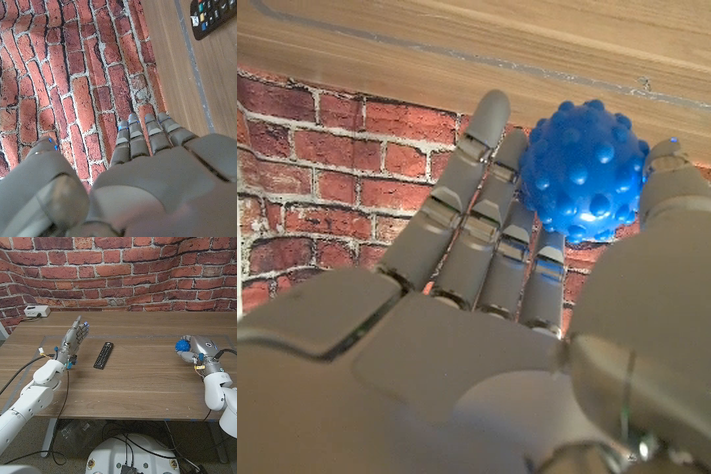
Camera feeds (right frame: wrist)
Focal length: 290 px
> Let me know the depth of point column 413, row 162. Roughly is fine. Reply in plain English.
It's about 627 mm away.
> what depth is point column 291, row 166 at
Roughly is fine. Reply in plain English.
649 mm.
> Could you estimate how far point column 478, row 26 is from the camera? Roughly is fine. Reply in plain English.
About 276 mm.
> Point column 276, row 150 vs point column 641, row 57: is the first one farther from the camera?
yes
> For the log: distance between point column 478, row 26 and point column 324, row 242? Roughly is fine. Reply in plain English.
Approximately 529 mm.
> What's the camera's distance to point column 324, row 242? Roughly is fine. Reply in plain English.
Close to 661 mm.
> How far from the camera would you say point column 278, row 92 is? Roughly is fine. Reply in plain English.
625 mm from the camera.
